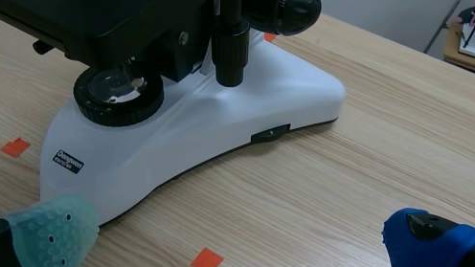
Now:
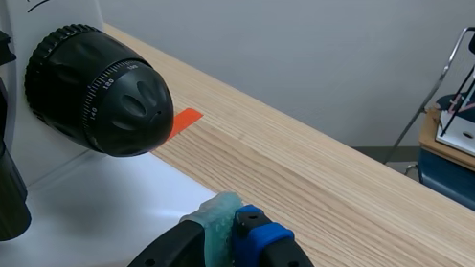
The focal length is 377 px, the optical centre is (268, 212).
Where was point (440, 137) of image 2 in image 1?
[462, 48]
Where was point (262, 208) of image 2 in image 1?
[346, 89]
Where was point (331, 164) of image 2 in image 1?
[390, 57]
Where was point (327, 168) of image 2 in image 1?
[387, 61]
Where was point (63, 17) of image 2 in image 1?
out of view
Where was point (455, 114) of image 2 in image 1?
out of view
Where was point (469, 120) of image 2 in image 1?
out of view
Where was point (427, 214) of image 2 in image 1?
[467, 89]
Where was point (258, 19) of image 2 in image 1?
out of view
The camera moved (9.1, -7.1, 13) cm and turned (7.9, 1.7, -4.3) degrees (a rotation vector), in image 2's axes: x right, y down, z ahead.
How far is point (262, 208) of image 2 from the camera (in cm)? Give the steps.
In image 1: (346, 89)
Lens distortion: small
Corrected for the turn = (346, 89) rotated by (-7.9, -1.7, 4.3) degrees = (339, 150)
Disparity in x = 339 - 262 = 77 px
Pixels from centre = 339 - 268 = 71 px
Depth = (focal length × move right - pixels from centre × move ahead) / disparity = (377 × 9.1 - 71 × 13) / 77 = (3430.7 - 923) / 77 = 2507.7 / 77 = 32.6 cm
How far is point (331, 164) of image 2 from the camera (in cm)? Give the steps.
In image 1: (390, 57)
Lens distortion: small
Corrected for the turn = (390, 57) rotated by (-7.9, -1.7, 4.3) degrees = (382, 124)
Disparity in x = 382 - 331 = 51 px
Pixels from centre = 382 - 268 = 114 px
Depth = (focal length × move right - pixels from centre × move ahead) / disparity = (377 × 9.1 - 114 × 13) / 51 = (3430.7 - 1482) / 51 = 1948.7 / 51 = 38.2 cm
